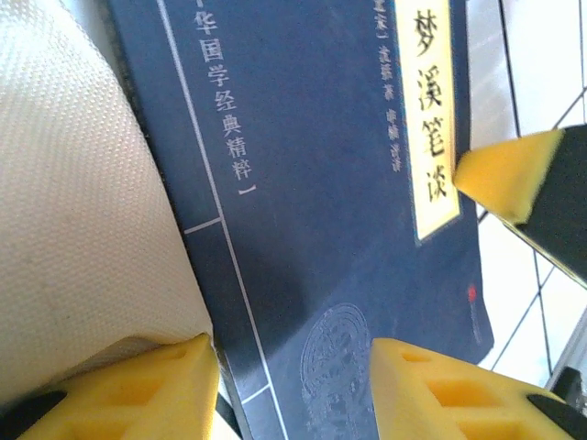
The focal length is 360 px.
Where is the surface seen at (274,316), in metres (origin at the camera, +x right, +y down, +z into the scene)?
(-0.005, 0.026, 0.101)

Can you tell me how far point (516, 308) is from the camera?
0.231 metres

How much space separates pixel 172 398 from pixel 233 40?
0.080 meters

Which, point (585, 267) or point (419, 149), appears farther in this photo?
point (419, 149)

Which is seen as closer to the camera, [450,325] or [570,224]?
[570,224]

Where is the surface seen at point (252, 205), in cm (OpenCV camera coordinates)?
(-1.0, -0.4, 9.4)

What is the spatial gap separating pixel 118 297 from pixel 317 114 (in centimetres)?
7.2

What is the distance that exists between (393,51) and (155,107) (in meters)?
0.082

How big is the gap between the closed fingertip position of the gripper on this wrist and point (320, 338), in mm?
21

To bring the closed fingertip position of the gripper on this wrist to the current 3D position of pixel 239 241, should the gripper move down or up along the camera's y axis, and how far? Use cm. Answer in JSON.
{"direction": "up", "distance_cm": 2.9}

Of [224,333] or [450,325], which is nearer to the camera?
[224,333]

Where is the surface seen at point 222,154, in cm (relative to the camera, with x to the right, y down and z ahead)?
(-1.7, -1.6, 8.8)

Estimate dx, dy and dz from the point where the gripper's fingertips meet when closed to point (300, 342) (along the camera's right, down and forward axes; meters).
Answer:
(0.001, 0.001, 0.014)

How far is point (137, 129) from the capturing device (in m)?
0.073

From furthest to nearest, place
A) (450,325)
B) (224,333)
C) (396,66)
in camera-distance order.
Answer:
(450,325)
(396,66)
(224,333)

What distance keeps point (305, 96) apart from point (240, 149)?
2.7cm

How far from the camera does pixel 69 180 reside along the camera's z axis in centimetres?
6.5

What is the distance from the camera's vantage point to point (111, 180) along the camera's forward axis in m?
0.069

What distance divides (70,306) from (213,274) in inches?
1.26

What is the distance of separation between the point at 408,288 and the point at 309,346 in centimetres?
5.1

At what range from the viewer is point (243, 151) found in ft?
0.301

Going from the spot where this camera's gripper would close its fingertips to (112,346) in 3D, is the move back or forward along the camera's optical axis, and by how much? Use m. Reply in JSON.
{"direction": "back", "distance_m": 0.022}

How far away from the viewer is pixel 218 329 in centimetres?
9.3

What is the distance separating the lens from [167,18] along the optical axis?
79 millimetres

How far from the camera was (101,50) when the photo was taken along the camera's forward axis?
75mm

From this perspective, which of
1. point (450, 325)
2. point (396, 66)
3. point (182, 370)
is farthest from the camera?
point (450, 325)

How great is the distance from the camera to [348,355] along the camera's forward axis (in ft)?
0.402
